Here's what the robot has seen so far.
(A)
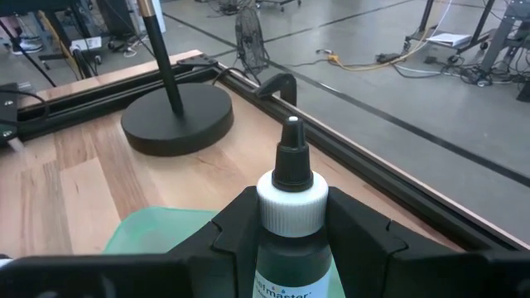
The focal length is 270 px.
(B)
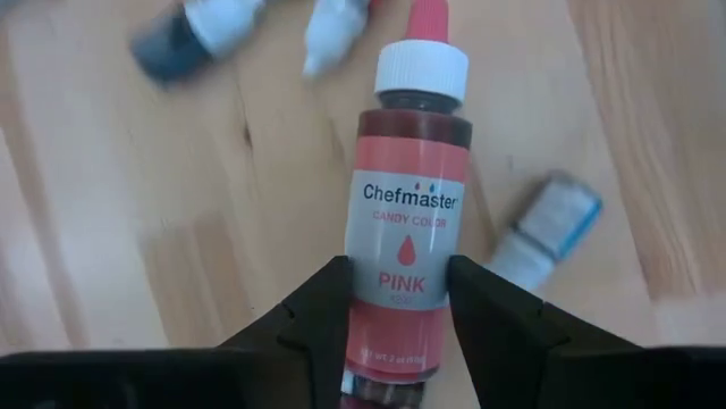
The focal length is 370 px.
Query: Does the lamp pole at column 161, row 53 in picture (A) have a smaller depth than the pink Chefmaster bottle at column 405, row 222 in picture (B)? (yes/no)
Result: no
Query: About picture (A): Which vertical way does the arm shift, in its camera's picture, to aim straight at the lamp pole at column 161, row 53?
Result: up
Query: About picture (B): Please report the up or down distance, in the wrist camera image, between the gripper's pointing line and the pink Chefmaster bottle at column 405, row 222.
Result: 19 mm up
